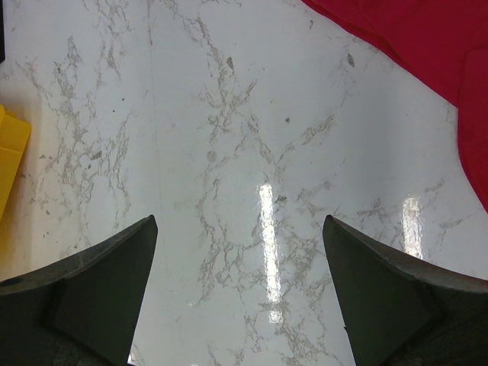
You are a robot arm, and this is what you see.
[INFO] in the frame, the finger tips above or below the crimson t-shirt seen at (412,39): below
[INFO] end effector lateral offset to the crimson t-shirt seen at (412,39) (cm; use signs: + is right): 14.6
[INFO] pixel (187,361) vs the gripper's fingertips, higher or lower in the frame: lower
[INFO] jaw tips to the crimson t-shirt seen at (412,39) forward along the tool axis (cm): 17.3
